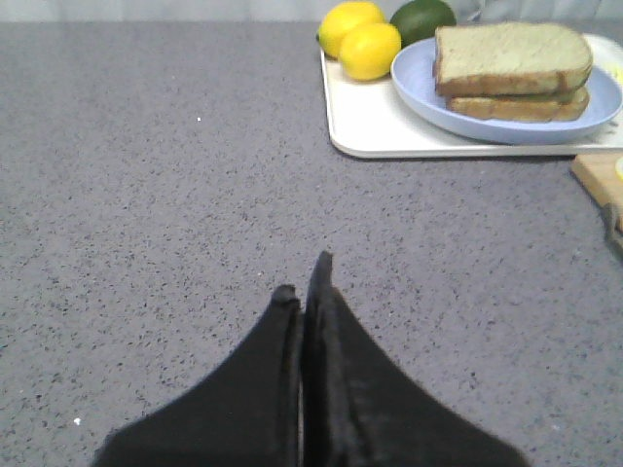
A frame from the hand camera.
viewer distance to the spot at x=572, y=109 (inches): 18.2
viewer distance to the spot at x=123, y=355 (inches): 11.0
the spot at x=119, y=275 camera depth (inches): 12.9
